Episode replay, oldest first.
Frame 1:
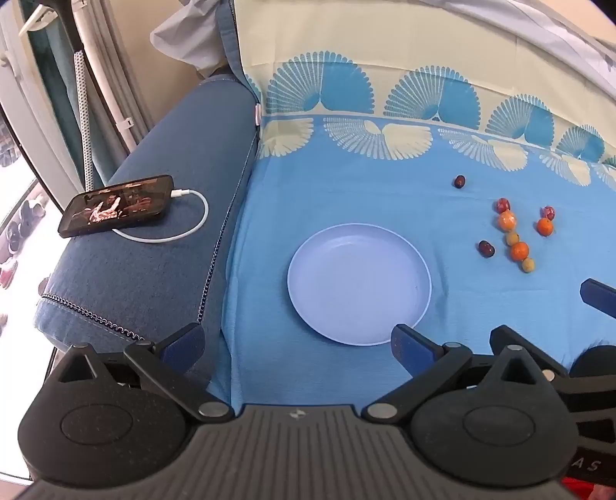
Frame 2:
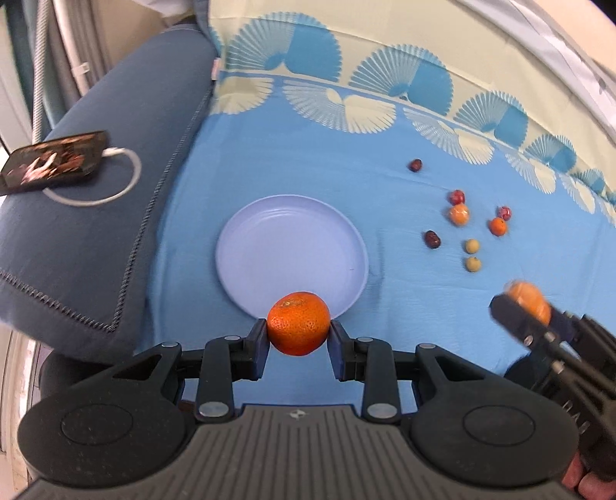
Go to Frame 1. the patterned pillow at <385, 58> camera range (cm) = 52.9
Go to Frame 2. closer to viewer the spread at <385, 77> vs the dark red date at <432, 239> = dark red date
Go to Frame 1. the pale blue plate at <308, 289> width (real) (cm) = 19.9
